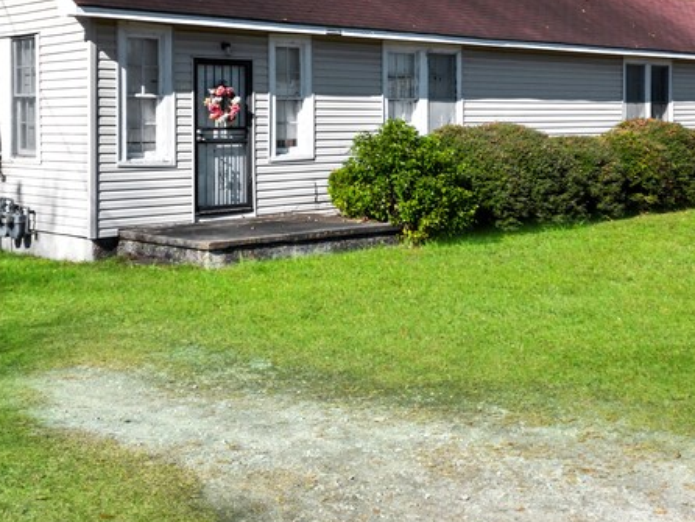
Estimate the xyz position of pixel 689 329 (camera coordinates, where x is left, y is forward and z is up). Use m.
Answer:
(-2.93, 9.46, -0.58)

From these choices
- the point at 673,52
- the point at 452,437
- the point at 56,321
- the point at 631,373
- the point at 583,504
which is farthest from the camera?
the point at 673,52

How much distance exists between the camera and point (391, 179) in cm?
1447

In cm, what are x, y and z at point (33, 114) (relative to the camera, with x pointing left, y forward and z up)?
(403, 1441, 189)

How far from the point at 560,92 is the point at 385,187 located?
6113mm

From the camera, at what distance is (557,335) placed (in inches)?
365

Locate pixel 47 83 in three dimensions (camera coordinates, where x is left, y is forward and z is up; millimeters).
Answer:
(3719, 13873, 2213)

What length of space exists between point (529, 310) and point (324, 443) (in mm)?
4258

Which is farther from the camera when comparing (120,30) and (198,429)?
(120,30)

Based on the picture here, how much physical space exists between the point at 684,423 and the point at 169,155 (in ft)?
28.4

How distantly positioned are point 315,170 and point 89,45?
12.5 ft

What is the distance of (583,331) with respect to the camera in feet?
31.0

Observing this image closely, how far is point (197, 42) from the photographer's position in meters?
14.0

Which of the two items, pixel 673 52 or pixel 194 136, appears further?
pixel 673 52

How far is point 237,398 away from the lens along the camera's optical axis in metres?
7.57

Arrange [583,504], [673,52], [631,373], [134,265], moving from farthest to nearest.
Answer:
1. [673,52]
2. [134,265]
3. [631,373]
4. [583,504]

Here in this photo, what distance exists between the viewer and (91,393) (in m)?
7.72

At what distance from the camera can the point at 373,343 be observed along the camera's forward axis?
911 cm

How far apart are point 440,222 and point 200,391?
23.4 ft

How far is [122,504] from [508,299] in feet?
19.7

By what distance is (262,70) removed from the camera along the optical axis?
579 inches

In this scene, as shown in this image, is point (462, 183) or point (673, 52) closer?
point (462, 183)

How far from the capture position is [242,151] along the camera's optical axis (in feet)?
48.5
